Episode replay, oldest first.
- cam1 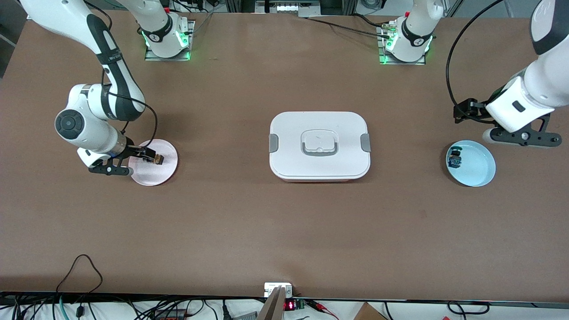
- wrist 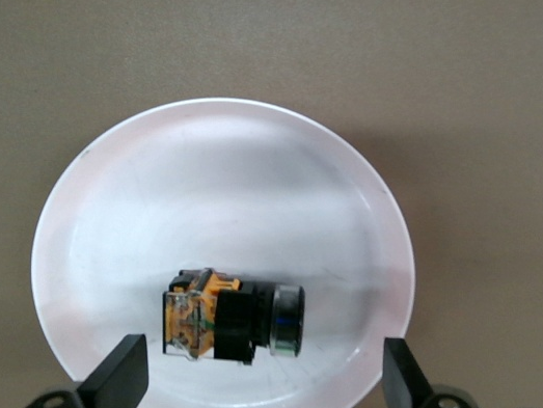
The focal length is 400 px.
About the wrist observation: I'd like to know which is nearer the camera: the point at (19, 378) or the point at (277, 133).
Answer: the point at (277, 133)
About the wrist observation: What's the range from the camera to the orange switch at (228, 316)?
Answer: roughly 18.8 cm
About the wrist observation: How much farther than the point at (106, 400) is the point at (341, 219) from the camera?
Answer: roughly 8.4 cm
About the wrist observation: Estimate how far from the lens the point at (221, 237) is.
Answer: roughly 20.9 cm
